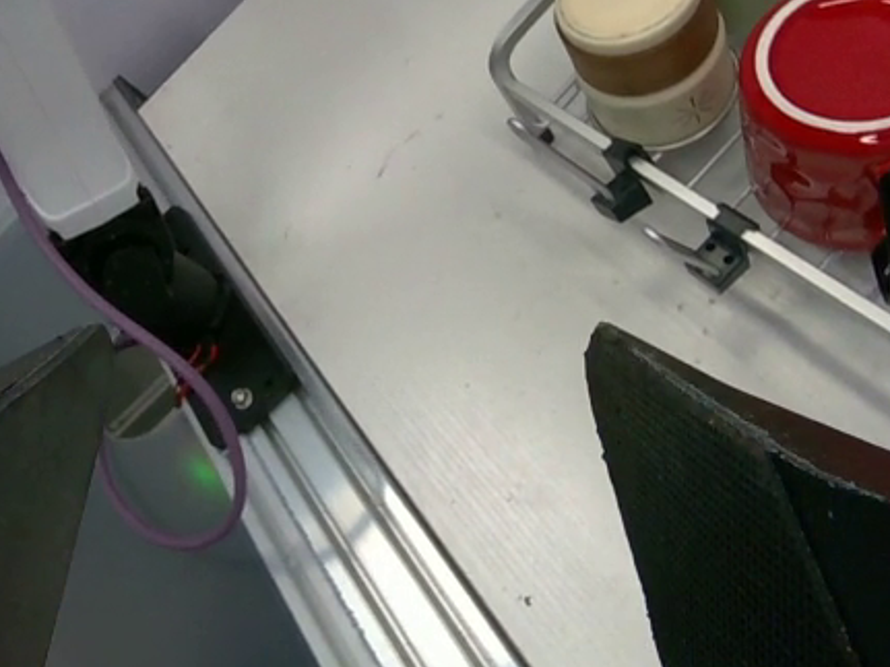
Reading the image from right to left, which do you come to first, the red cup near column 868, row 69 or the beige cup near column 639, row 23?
The red cup.

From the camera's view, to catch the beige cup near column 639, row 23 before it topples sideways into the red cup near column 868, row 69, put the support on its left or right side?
Right.

